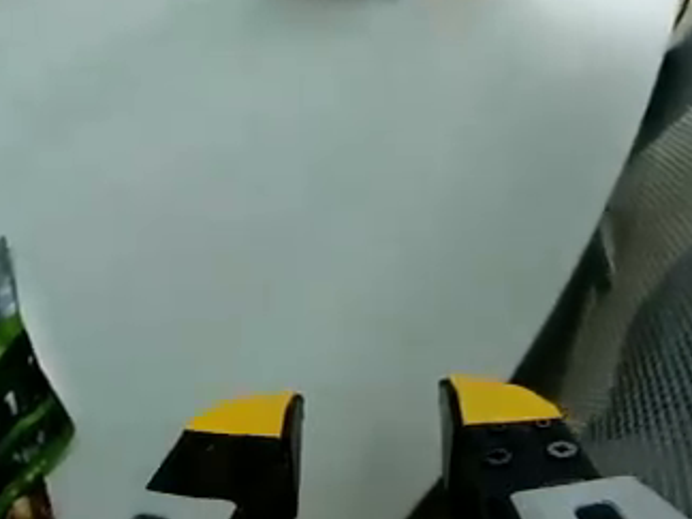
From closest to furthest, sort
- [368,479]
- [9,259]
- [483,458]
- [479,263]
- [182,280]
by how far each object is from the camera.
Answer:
[483,458] < [368,479] < [479,263] < [182,280] < [9,259]

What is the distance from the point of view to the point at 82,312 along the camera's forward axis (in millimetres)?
206

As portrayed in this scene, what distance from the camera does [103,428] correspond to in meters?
0.17

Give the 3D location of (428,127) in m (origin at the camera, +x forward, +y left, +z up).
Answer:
(0.209, -0.040, 0.063)

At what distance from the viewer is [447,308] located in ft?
0.55

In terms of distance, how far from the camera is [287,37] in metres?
0.27

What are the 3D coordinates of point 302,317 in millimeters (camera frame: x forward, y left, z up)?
(180, 17, -23)

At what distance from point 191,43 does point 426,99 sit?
0.19 m

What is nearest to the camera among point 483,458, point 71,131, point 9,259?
point 483,458

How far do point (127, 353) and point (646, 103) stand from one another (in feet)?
0.93

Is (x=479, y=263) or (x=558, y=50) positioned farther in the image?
(x=558, y=50)

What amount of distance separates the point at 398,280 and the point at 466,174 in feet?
0.19

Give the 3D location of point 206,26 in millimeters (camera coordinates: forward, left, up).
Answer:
(300, 110, 172)

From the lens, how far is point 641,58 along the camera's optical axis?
0.20 metres

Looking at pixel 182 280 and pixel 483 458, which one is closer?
pixel 483 458

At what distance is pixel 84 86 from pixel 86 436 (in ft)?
0.90

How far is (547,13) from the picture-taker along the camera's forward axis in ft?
0.75

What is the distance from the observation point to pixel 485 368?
0.16 metres

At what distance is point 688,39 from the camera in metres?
0.19

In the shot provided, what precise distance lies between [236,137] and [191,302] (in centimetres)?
9.4

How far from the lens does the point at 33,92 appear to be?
333 millimetres

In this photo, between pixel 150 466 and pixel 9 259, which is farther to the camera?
pixel 9 259
